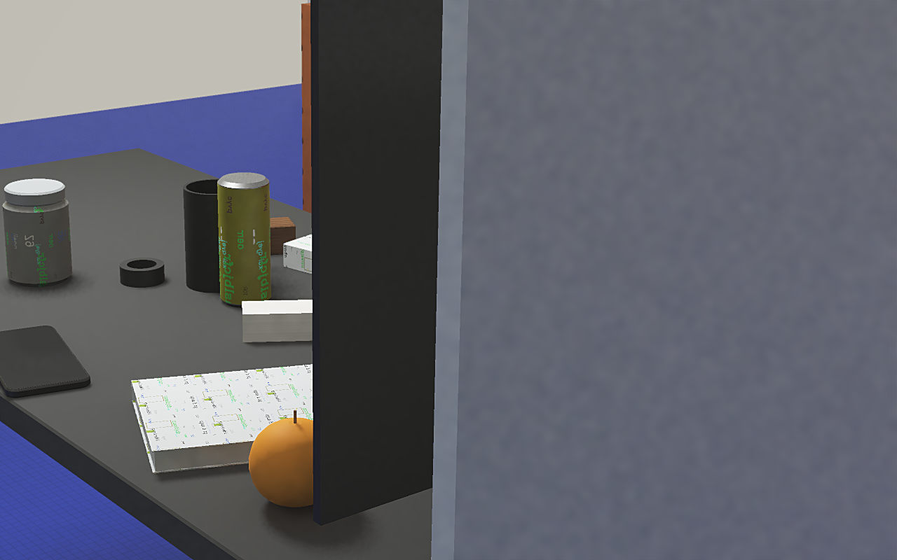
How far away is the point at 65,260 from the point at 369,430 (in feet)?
2.526

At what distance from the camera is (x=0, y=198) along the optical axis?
198.6 cm

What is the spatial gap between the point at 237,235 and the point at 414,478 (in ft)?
1.996

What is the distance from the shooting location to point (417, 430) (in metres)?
1.021

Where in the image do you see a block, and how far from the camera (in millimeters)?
(277,320), 1512 millimeters

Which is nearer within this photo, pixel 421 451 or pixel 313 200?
pixel 313 200

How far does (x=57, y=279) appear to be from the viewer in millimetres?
1659

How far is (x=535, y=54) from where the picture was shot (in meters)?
0.830

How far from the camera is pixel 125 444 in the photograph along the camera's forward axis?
1.283m

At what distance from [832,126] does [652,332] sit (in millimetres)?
198

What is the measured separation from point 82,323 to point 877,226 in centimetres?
82.0

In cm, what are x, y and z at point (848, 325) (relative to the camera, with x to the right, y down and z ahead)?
(28.5, 3.2, 110.1)

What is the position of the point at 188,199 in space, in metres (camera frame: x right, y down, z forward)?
(-0.275, -0.085, 1.631)

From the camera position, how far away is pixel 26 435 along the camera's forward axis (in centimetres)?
135.1

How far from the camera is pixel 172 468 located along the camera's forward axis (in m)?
1.237

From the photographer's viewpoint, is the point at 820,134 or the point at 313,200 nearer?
the point at 313,200

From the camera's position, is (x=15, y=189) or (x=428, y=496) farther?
(x=15, y=189)

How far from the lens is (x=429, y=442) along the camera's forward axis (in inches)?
40.59
